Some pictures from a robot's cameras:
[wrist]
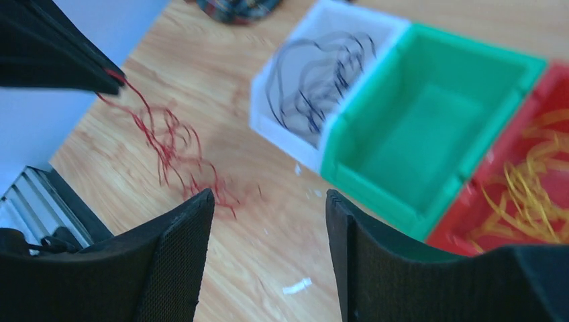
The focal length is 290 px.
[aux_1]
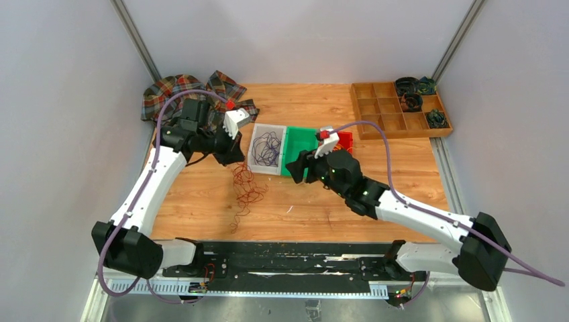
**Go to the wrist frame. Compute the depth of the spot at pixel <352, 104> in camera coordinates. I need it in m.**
0.284 m

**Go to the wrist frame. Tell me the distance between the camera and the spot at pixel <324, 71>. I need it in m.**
0.400 m

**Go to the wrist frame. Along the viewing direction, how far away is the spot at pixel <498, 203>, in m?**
0.257 m

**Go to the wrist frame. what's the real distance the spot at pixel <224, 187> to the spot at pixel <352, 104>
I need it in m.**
0.210 m

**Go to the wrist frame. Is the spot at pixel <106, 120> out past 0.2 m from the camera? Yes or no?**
yes

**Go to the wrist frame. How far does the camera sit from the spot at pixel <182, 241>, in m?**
0.099 m

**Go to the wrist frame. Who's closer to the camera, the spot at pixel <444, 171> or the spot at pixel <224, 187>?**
the spot at pixel <444, 171>

